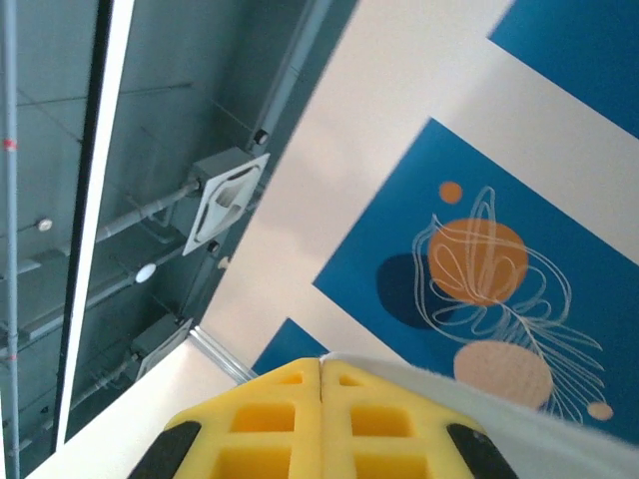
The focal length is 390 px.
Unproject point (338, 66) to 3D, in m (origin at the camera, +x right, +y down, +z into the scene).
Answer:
(0.034, -0.277, 0.624)

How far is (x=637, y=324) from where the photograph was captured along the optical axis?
0.576 m

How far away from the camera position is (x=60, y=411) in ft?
11.129

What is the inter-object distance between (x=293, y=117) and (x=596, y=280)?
331.0cm

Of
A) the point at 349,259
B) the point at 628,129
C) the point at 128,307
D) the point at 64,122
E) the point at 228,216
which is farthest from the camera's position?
the point at 128,307

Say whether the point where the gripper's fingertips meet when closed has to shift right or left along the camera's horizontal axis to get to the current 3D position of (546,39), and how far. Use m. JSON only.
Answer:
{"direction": "right", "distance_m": 0.289}

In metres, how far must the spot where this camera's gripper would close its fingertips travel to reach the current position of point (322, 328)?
0.792

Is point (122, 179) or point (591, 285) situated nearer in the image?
point (591, 285)

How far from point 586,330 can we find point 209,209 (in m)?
3.174

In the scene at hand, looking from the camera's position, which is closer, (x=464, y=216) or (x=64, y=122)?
(x=464, y=216)

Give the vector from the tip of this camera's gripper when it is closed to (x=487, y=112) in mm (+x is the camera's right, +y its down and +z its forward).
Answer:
(241, -215, 461)

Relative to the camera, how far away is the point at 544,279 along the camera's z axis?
0.611m

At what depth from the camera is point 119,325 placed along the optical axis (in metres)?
4.436

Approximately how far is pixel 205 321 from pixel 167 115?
2.562 metres

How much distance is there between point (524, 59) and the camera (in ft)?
1.674

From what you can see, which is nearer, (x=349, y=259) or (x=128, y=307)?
(x=349, y=259)

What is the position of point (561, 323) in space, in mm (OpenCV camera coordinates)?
(393, 136, 627)

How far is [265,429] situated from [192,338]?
1051 millimetres

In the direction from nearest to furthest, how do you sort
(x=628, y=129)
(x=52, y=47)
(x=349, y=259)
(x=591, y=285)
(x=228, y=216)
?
(x=628, y=129) < (x=591, y=285) < (x=349, y=259) < (x=52, y=47) < (x=228, y=216)

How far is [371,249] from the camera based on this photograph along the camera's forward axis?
0.731 metres

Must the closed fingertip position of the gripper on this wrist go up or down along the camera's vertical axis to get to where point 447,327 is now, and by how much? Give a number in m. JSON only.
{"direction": "down", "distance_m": 0.130}

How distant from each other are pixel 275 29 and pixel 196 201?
5.170ft

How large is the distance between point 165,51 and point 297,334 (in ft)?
8.533

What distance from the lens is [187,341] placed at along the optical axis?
3.452 feet

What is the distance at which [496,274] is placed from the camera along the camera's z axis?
2.107 ft

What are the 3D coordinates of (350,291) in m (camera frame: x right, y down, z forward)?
(0.067, 0.106, 0.793)

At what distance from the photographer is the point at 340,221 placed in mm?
736
